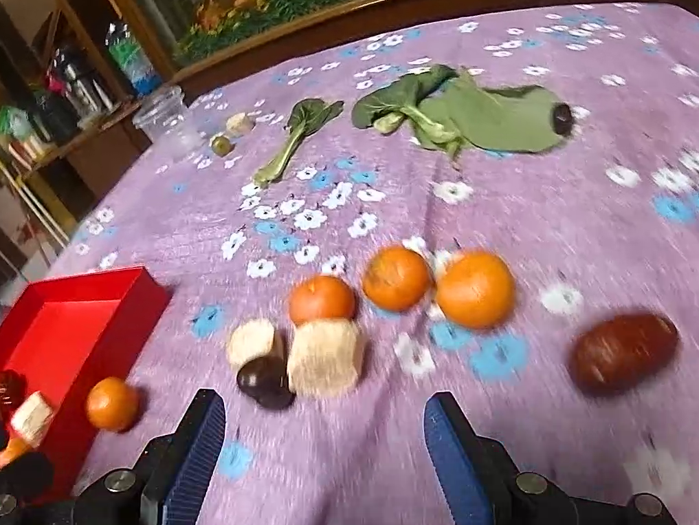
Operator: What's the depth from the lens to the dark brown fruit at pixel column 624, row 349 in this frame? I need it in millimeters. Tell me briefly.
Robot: 125 millimeters from the camera.
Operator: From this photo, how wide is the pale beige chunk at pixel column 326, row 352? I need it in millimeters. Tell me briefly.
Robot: Just about 32 millimeters.
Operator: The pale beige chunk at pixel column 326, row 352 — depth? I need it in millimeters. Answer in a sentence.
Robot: I'd estimate 180 millimeters.
